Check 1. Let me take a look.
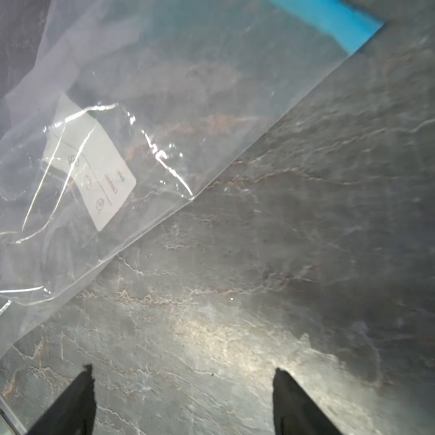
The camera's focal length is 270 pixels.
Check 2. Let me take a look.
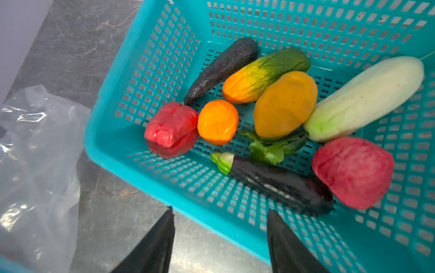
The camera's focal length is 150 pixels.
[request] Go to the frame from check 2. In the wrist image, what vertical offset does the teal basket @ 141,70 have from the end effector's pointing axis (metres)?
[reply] 0.063 m up
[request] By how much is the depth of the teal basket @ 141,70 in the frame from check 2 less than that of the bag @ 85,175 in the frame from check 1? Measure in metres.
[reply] 0.033 m
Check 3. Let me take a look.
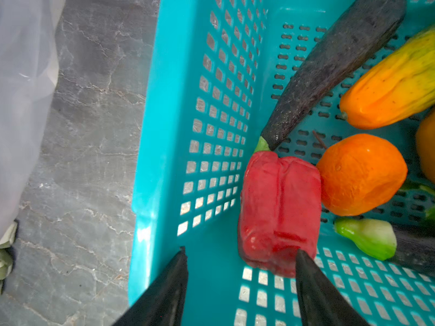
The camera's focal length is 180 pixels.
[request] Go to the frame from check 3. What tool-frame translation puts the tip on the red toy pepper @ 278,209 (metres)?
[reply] 0.024 m to the right / 0.012 m up / 0.024 m forward
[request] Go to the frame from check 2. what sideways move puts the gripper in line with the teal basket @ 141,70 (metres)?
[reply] 0.100 m to the left
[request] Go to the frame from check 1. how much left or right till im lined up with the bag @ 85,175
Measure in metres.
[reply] 0.081 m to the left
